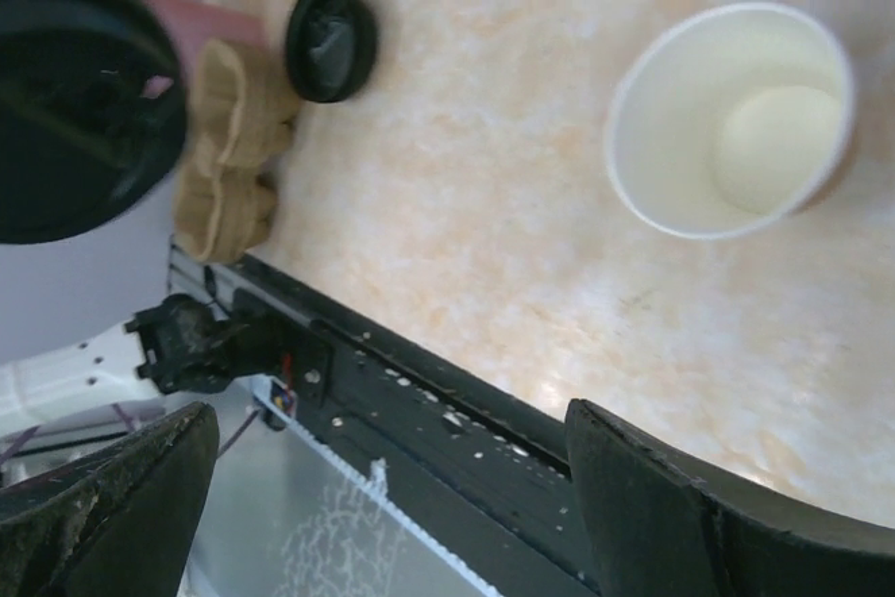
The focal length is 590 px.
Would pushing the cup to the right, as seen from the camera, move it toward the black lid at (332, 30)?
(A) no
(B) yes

A

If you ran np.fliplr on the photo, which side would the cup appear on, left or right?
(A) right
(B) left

B

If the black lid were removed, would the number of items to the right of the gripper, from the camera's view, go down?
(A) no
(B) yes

A

